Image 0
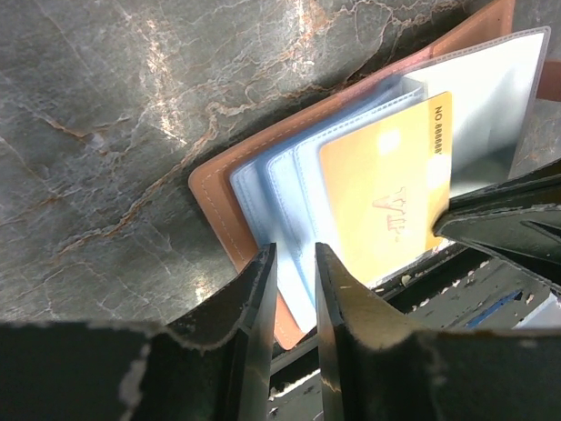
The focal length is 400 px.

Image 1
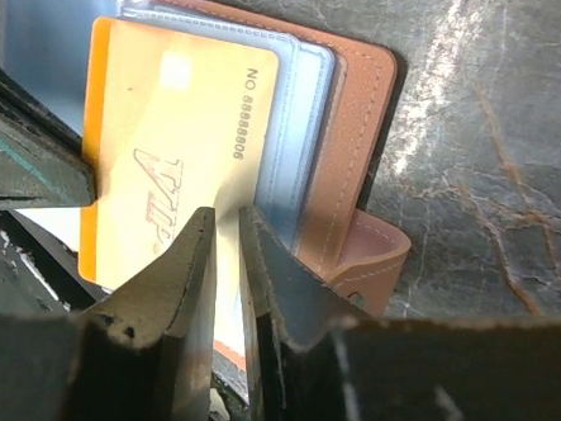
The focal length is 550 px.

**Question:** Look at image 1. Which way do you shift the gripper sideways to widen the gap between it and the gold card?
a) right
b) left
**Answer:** a)

